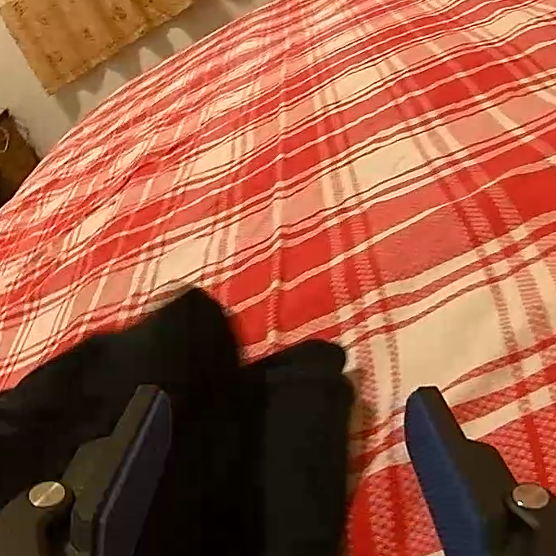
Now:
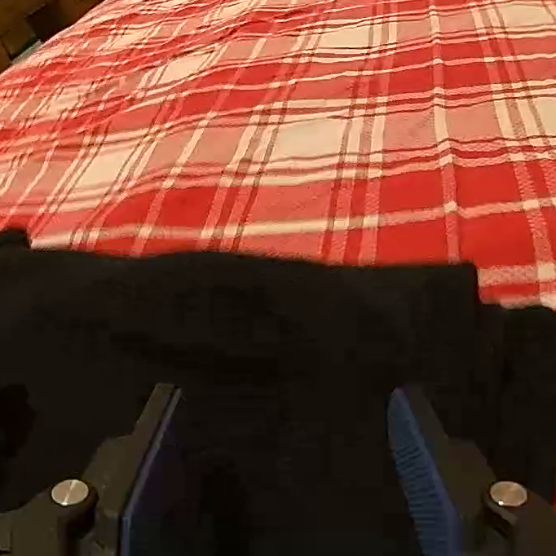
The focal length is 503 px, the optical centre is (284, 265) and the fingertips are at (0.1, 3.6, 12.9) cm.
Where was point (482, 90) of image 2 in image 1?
[313, 170]
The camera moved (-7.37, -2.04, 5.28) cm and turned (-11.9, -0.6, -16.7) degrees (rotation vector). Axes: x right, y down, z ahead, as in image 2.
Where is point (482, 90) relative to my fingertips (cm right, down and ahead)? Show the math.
Match in image 1: (313, 170)
Lens distortion: too large to triangulate
Depth ≈ 29.5 cm
Right of the camera ≈ 12.9 cm
Down from the camera ≈ -11.4 cm
From the fingertips = (right, down, depth) - fingertips = (12.9, -11.4, 29.5) - (0.1, 3.6, 12.9) = (12.8, -15.0, 16.6) cm
If I closed now, would that point be between the fingertips? no
